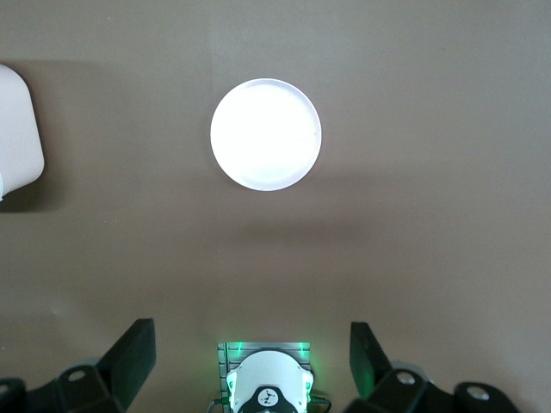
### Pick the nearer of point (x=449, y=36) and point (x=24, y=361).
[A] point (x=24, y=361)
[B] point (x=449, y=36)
[B]

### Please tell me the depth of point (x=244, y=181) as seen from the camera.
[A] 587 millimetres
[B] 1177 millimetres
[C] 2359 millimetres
[A]

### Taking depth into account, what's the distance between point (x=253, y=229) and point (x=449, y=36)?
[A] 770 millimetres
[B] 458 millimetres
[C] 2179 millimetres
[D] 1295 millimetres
[B]

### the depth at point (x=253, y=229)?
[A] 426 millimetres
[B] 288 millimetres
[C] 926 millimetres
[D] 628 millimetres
[D]

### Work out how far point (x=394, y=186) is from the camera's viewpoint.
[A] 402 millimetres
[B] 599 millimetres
[B]

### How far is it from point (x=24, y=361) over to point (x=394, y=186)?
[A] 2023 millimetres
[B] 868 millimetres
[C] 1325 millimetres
[B]

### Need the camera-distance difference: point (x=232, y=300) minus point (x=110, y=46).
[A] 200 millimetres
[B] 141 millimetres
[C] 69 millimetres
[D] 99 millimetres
[B]

